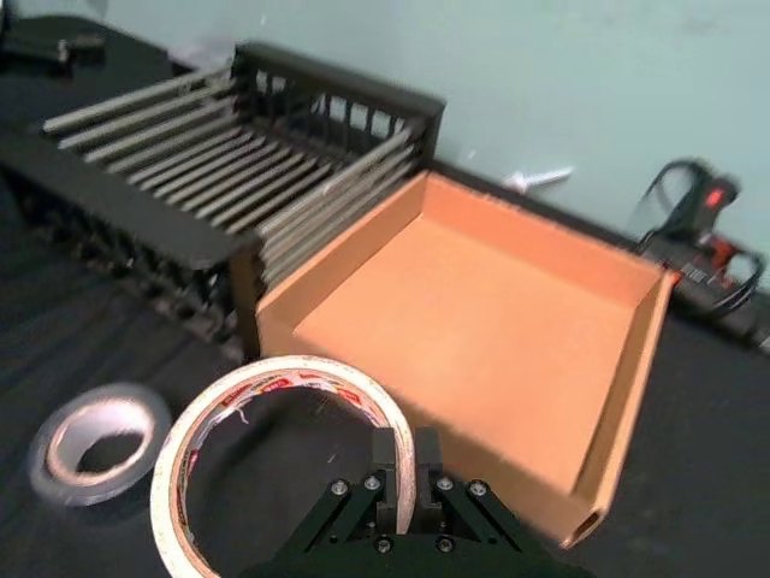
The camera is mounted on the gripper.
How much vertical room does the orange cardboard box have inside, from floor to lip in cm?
4
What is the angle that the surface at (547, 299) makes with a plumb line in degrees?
89
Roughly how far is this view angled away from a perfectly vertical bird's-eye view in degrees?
48
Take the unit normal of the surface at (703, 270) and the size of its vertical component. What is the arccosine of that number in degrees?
31
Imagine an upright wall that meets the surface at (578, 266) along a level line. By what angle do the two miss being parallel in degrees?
2
